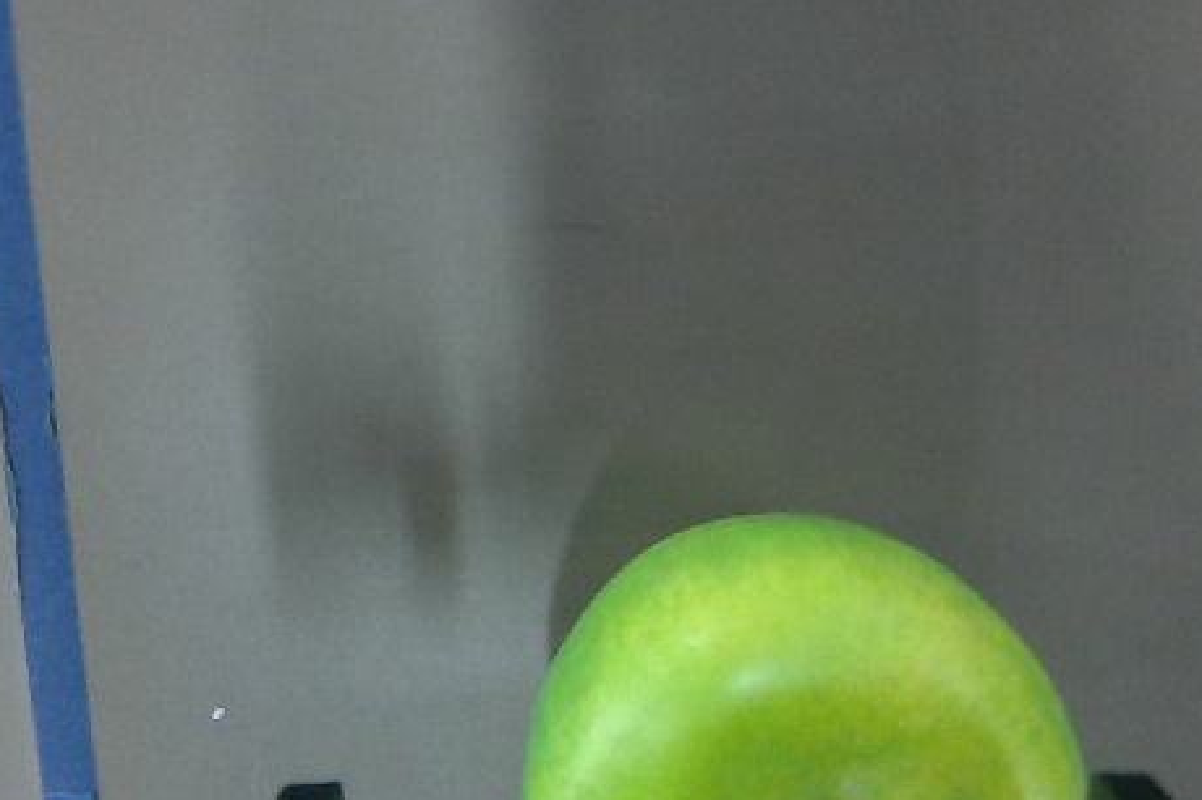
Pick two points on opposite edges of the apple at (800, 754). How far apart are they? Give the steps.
True size ≈ 7.6 cm
Edge pixels: (529, 754), (1080, 754)
Size in the image = 1080 - 529 = 551 px
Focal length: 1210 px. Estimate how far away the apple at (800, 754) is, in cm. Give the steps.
Depth = focal length · true size / size in the image = 1210 · 7.6 / 551 = 16.7 cm
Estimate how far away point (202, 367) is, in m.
0.206
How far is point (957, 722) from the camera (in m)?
0.160
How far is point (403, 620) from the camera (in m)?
0.211
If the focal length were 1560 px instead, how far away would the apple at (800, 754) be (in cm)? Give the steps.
Depth = focal length · true size / size in the image = 1560 · 7.6 / 551 = 21.5 cm
